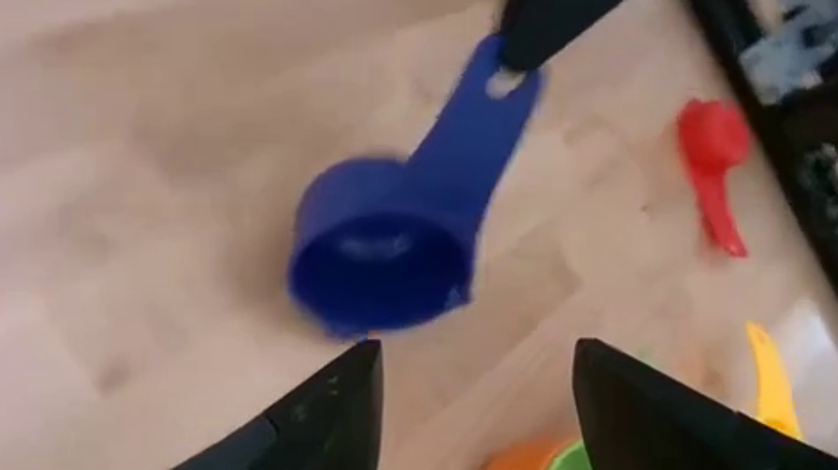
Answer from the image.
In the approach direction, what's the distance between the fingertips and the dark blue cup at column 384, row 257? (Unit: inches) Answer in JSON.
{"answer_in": 5.9}
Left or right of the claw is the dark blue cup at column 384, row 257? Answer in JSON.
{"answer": "left"}
